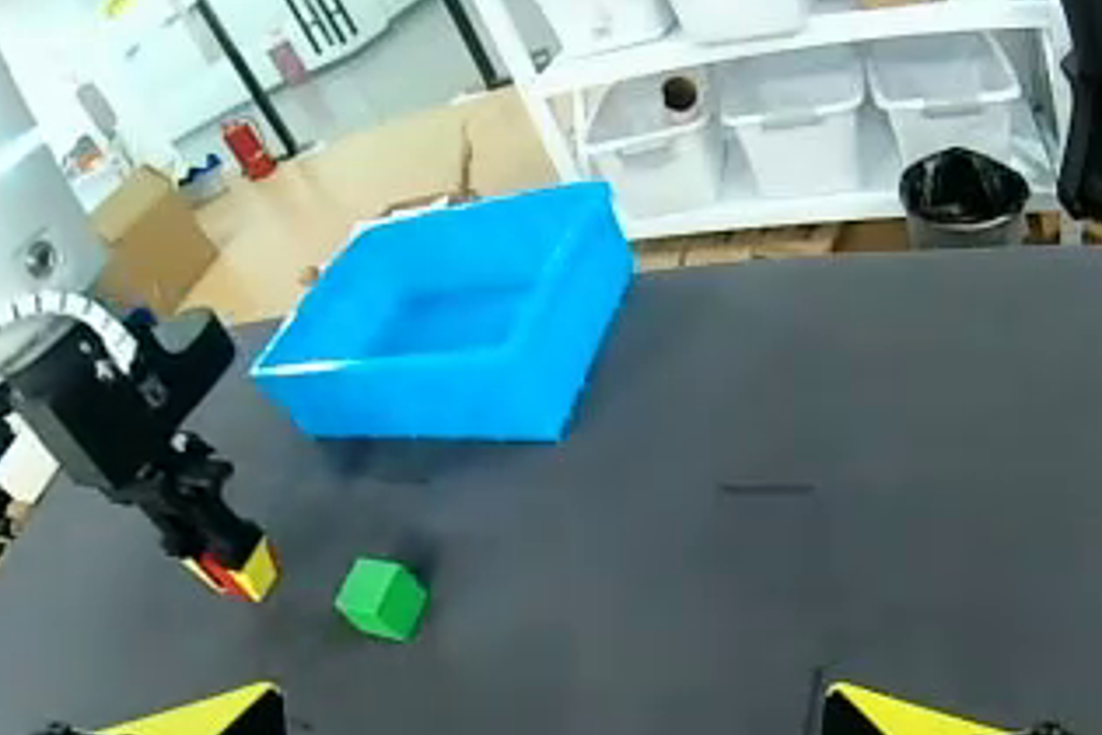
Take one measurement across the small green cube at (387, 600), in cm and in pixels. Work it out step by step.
Real size ≈ 4.3 cm
Edge pixels: (347, 580), (422, 618)
Size in pixels = √((422 − 347)² + (618 − 580)²) = 84 px
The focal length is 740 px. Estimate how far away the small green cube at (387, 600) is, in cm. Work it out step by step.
Distance = focal length × real size / size in pixels = 740 × 4.3 / 84 = 37.9 cm
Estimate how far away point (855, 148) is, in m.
1.350
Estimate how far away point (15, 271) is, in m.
0.235
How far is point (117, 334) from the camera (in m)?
0.285
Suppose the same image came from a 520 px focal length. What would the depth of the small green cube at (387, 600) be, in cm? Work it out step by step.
Distance = focal length × real size / size in pixels = 520 × 4.3 / 84 = 26.6 cm
